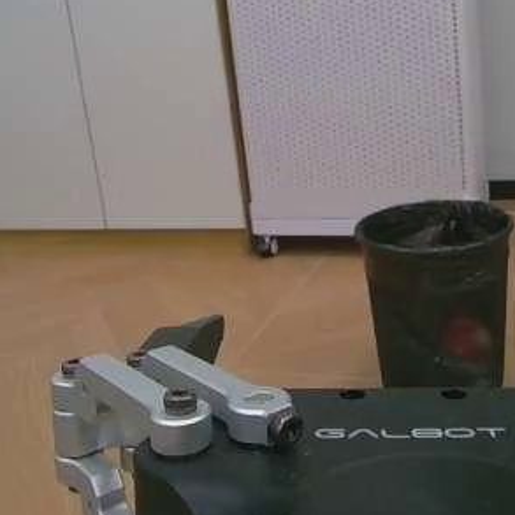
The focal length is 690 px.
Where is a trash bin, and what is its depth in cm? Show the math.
Position in the image: (438, 255)
Edge pixels: (369, 293), (505, 293)
Apparent size = 505 − 369 = 136 px
Actual size ≈ 19.3 cm
Distance from the camera = focal length × actual size / apparent size = 690 × 19.3 / 136 = 97.9 cm
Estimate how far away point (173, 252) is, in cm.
181.4
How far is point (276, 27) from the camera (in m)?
1.58
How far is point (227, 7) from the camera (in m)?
1.61
